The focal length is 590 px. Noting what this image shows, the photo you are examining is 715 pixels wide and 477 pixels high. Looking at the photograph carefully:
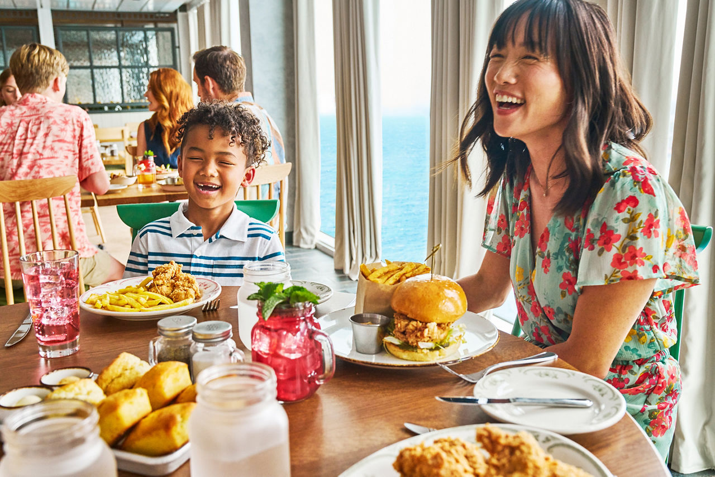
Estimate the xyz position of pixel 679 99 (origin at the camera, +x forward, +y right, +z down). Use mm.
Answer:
(1881, 1033, -447)

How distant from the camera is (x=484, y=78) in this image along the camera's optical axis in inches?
57.8

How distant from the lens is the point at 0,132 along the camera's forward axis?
2.75 metres

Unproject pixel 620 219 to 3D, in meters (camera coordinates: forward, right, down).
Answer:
(1.16, 0.52, -0.04)

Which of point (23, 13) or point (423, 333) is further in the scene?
point (23, 13)

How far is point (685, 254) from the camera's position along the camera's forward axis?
119cm

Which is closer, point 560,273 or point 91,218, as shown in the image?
point 560,273

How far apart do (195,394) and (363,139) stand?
372 centimetres

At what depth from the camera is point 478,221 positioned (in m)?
3.08

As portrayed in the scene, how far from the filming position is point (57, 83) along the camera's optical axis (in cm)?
293

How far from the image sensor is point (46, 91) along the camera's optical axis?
291cm

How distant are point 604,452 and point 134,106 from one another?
12.2 meters

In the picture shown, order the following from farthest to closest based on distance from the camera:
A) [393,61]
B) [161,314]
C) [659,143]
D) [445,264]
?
1. [393,61]
2. [445,264]
3. [659,143]
4. [161,314]

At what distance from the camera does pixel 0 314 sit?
1.29 meters

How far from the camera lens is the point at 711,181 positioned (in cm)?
181

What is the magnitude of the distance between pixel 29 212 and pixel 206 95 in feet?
4.31

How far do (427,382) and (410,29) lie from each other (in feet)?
30.7

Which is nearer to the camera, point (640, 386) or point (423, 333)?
point (423, 333)

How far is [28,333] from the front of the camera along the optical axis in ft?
3.80

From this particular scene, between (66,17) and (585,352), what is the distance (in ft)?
40.7

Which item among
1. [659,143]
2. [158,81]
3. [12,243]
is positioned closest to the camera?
[659,143]

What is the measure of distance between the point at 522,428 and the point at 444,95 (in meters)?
2.70

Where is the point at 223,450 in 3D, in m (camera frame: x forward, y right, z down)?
(0.54, -0.12, 0.20)
